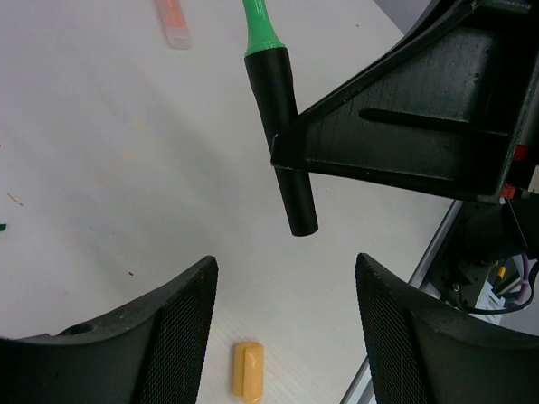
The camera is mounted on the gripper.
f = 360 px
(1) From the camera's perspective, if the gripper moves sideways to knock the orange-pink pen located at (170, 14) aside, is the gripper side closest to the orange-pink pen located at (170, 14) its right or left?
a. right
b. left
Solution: b
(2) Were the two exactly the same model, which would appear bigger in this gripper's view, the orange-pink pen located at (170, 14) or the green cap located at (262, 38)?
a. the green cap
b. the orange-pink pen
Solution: a
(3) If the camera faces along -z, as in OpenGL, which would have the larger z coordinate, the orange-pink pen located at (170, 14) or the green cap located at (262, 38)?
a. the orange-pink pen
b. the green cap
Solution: b
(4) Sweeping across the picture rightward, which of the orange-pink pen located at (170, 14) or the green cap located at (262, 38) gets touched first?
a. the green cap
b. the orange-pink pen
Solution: b
